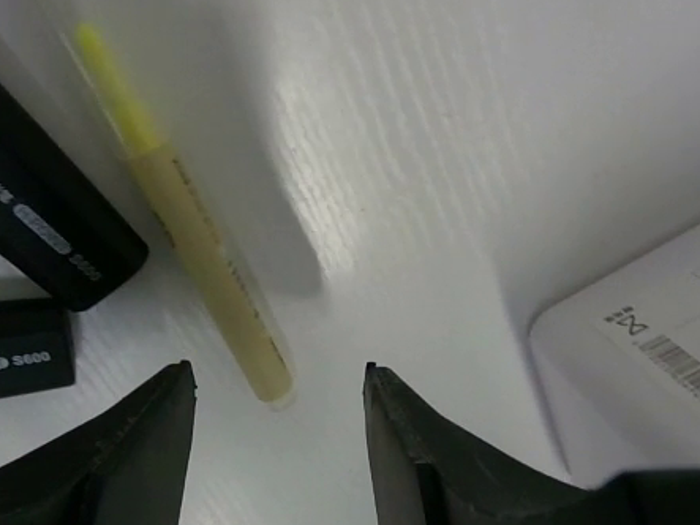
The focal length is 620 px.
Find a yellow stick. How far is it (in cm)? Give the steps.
Location: (195, 230)
Edges: (77, 24), (284, 397)
Size in the image = √((284 − 77)² + (397 − 24)²) = 427 px
Real size ≈ 10.8 cm
Distance from the camera = focal length × real size / size in the image = 620 × 10.8 / 427 = 15.7 cm
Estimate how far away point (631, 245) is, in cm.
19.0
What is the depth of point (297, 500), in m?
0.208
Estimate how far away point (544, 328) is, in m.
0.187
